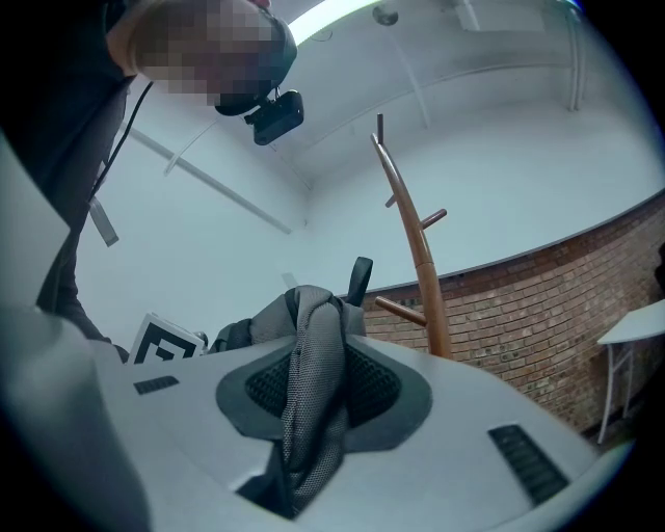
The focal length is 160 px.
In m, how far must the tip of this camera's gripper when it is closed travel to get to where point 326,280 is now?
1.333

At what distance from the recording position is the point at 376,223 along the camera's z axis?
4.299 ft

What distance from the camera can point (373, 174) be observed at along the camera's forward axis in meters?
1.522

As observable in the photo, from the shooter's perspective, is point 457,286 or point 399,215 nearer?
point 457,286

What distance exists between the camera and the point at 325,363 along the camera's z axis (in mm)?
84

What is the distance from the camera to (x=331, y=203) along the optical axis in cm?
174.8

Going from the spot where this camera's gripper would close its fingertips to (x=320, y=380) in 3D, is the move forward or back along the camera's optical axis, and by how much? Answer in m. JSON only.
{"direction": "back", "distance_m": 0.029}

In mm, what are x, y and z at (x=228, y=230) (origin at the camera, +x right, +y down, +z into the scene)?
(-807, -251, 1113)

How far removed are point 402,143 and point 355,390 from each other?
2093mm

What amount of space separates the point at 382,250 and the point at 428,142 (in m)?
1.284

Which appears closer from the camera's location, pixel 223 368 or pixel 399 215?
pixel 223 368

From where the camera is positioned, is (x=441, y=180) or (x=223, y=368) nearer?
(x=223, y=368)

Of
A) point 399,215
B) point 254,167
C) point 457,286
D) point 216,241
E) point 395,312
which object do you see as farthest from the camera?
point 254,167

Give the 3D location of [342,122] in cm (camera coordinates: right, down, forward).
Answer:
(14.7, -159.9, 144.6)

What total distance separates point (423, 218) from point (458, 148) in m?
0.870

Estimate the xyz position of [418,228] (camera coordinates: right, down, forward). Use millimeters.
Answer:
(161, -61, 260)

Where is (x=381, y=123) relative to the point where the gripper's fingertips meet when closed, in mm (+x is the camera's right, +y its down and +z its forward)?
(163, -466, 259)

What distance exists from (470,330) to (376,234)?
98.5cm

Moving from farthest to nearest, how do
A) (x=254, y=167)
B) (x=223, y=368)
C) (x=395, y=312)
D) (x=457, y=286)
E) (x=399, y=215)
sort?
(x=254, y=167) → (x=399, y=215) → (x=457, y=286) → (x=395, y=312) → (x=223, y=368)

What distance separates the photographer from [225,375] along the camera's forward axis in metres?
0.051

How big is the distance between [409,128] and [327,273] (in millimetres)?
1903

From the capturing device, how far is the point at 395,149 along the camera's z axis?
145.9 cm

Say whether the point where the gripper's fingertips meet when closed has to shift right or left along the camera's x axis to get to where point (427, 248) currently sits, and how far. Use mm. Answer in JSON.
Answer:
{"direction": "right", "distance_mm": 173}

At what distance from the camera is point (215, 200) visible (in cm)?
105.4

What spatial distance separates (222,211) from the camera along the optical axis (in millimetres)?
1097

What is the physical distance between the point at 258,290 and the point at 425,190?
5.311 feet

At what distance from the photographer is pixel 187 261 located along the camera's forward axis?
0.819 m
